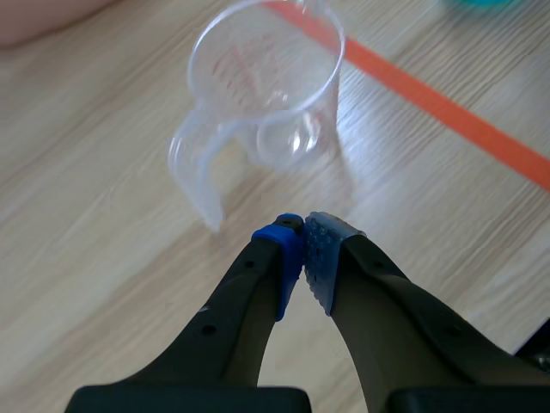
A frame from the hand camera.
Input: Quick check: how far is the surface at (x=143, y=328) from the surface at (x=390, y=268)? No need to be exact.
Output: Around 212 millimeters.
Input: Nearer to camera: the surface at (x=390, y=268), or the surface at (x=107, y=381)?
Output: The surface at (x=390, y=268).
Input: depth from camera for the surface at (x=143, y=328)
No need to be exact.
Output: Around 242 millimeters.
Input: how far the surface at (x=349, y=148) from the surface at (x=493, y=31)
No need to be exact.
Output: Around 150 millimeters.
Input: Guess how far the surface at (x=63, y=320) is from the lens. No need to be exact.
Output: Around 259 millimeters.
